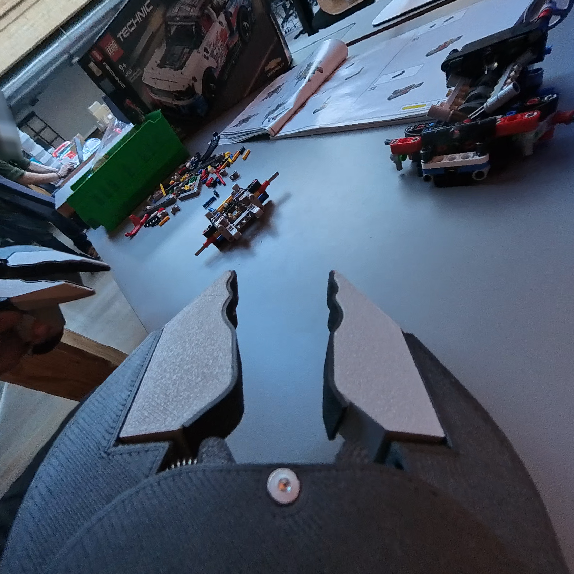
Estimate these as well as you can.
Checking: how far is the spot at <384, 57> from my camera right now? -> Close to 378 mm.
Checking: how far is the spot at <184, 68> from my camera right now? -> Close to 687 mm.
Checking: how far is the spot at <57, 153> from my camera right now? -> Close to 4121 mm.
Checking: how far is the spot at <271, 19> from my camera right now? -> Close to 607 mm.
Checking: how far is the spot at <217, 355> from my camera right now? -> Close to 82 mm.
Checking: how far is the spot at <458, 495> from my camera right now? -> Close to 51 mm.
